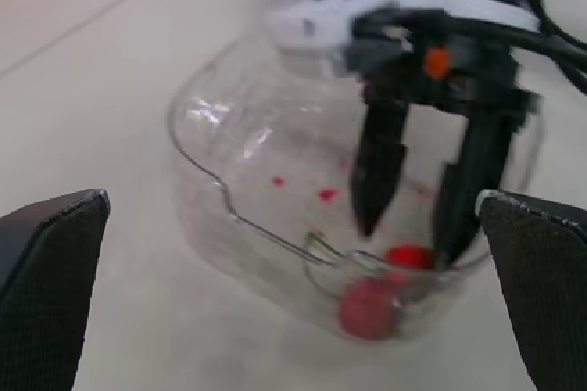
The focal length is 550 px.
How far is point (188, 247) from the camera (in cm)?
27.8
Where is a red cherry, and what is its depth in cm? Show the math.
Pixel: (369, 311)
Edge pixels: (339, 309), (397, 309)
Span in the image = 397 − 339 = 58 px
Real span ≈ 2.5 cm
Depth = focal length × real span ÷ span in the image = 550 × 2.5 ÷ 58 = 23.7 cm
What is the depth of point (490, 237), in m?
0.100
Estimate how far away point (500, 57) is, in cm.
20.2
